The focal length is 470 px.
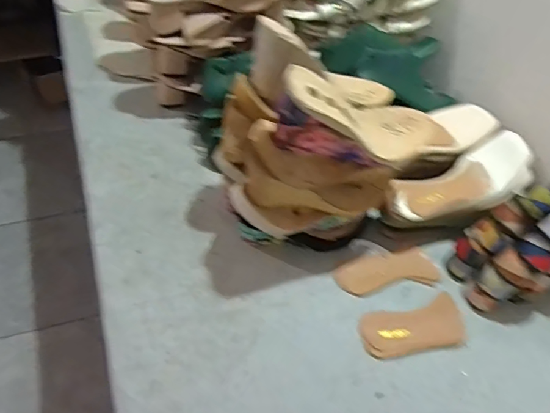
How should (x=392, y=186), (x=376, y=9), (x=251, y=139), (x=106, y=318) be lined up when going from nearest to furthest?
(x=251, y=139) < (x=106, y=318) < (x=392, y=186) < (x=376, y=9)

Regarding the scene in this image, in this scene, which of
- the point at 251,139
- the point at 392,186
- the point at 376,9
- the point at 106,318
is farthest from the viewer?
the point at 376,9

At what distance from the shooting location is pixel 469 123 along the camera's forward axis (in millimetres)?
811

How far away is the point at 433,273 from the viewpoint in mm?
772

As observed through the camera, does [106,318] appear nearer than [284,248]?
Yes

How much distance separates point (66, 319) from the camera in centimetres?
134.6

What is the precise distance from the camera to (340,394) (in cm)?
63.5

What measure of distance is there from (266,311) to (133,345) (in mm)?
192

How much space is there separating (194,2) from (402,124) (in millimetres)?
388

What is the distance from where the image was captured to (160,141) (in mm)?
863

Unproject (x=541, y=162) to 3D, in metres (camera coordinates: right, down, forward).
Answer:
(0.409, -0.068, 0.754)

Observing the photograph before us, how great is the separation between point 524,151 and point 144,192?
61.5 centimetres

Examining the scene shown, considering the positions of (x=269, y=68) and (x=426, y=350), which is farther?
(x=426, y=350)

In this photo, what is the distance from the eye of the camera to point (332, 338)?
678 millimetres

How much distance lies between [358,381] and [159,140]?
1.742 ft

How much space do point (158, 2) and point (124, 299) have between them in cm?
47.3

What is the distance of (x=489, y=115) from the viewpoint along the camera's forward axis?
81.3cm

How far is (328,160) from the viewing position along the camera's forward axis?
60.7 centimetres

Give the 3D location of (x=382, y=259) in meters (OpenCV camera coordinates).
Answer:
(0.173, 0.086, 0.776)

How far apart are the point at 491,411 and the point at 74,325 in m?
1.11

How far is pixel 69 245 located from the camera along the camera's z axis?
1529 mm

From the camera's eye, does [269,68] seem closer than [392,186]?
Yes

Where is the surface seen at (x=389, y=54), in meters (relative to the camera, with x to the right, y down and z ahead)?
(0.203, -0.271, 0.856)
